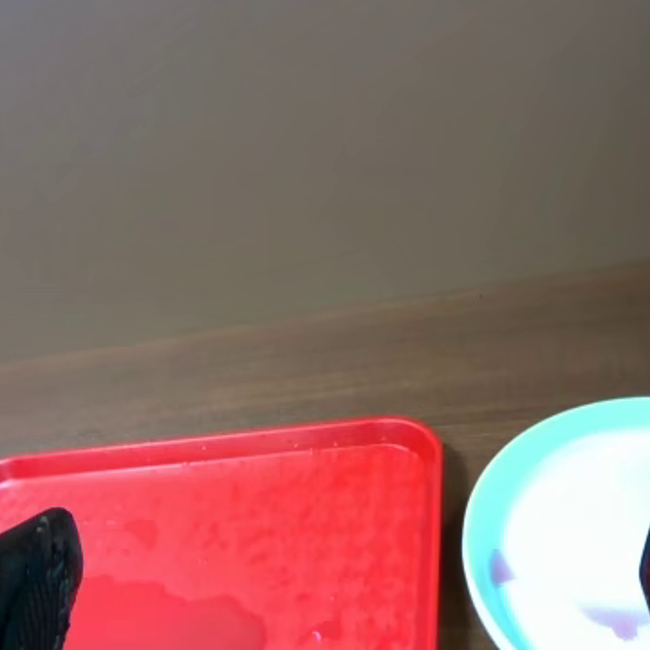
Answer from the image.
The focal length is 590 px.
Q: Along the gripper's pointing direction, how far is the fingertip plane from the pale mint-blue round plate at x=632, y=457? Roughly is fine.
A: 8 inches
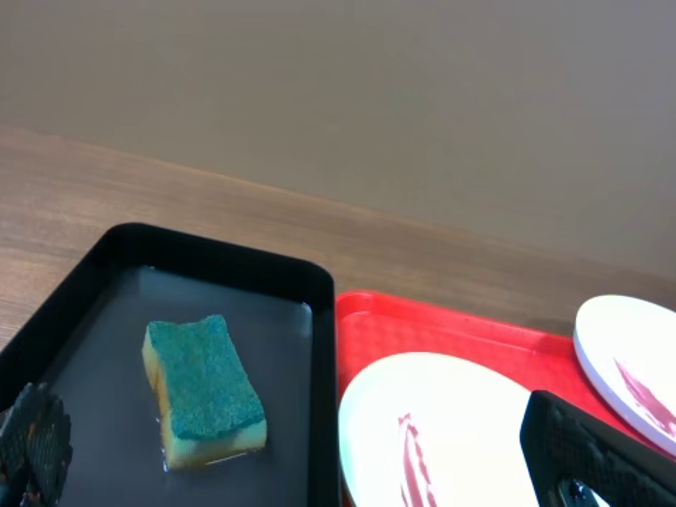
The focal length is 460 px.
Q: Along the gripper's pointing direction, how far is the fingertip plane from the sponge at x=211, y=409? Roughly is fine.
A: 5 inches
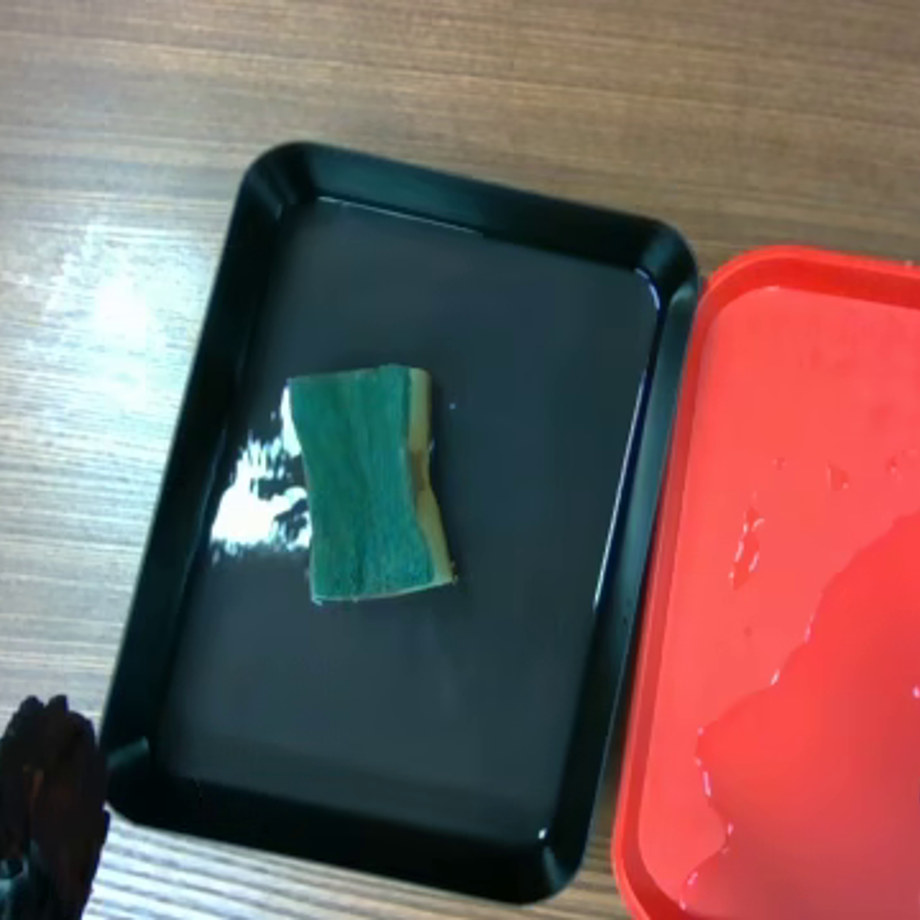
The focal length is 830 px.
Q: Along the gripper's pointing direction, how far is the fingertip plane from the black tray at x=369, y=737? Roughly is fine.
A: 7 inches
